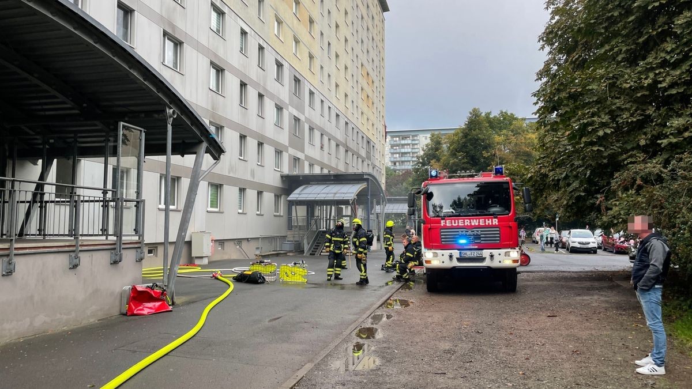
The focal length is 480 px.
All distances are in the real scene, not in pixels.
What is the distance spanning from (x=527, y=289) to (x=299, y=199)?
16.2 m

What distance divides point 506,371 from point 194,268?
43.4 feet

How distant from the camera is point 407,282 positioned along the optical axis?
1409 centimetres

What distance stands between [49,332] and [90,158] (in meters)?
6.80

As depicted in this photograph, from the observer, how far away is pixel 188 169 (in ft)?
65.2

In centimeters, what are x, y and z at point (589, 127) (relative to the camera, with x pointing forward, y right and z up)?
(1073, 542, 150)

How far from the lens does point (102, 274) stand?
7.88 m

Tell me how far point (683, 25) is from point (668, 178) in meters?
3.64

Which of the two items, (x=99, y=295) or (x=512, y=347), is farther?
(x=99, y=295)

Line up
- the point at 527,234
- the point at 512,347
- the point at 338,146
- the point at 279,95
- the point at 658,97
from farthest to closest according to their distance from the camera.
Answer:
the point at 527,234
the point at 338,146
the point at 279,95
the point at 658,97
the point at 512,347

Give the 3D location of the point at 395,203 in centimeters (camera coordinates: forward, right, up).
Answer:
(5394, 558, -103)

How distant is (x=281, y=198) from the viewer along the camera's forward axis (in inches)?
1133

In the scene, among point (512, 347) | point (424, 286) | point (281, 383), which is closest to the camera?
point (281, 383)

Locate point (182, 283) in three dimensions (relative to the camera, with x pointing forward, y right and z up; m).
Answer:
(12.65, -4.29, -2.35)

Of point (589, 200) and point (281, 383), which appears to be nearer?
point (281, 383)

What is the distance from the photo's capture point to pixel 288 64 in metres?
30.0

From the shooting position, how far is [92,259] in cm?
765

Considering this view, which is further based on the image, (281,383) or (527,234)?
(527,234)

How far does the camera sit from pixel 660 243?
17.6ft

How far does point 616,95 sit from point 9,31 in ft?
38.3

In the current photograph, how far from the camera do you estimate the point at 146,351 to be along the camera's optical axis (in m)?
6.06

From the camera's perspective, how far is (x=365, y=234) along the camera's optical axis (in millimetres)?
13500

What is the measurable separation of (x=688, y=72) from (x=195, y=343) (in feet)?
34.8
